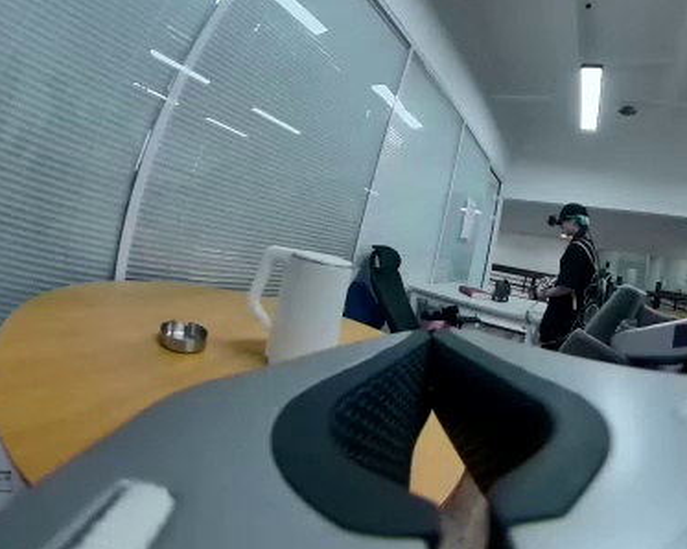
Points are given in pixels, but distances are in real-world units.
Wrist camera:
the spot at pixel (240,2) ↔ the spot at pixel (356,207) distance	1.09 m
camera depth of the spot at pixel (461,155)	2.28 m
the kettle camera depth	0.57 m
